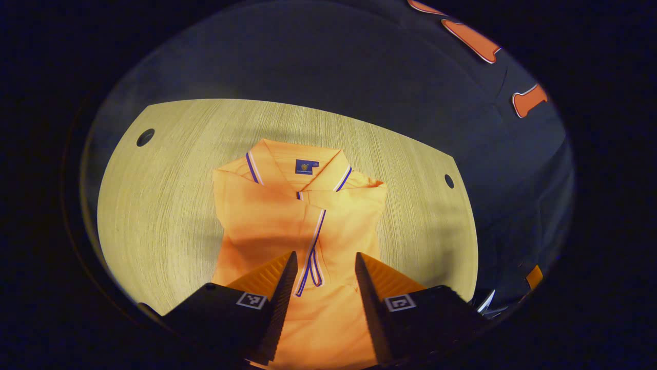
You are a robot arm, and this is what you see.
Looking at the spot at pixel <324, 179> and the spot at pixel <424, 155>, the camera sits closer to the spot at pixel <324, 179>.
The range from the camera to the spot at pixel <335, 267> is 21 centimeters.
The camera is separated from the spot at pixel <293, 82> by 27 centimeters.
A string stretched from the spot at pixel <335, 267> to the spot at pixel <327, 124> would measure 33 centimeters.
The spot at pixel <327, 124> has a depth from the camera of 35 centimeters.
